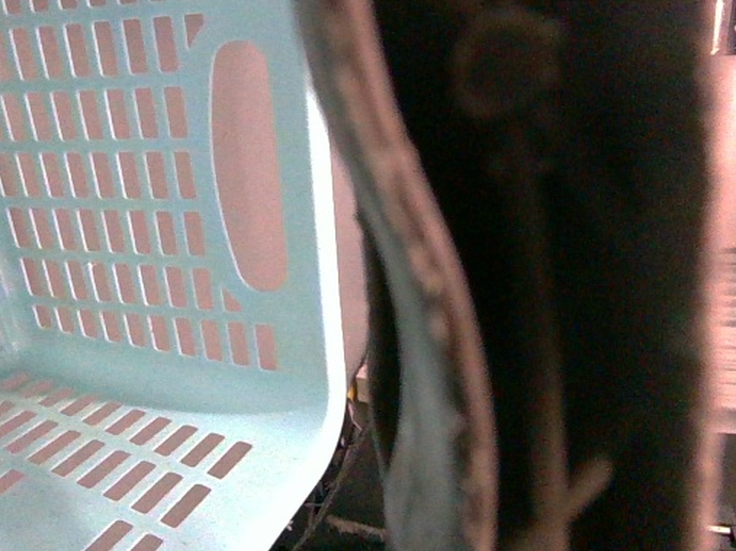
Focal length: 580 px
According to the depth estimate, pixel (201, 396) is 27.6cm from the camera.
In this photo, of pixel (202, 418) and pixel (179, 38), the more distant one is pixel (202, 418).
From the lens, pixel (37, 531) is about 21.9cm away.
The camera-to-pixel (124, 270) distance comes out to 28.2cm.
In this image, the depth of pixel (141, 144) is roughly 25.6cm.
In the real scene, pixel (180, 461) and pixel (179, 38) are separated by 17.6cm, point to point.
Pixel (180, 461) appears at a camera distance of 24.6cm.
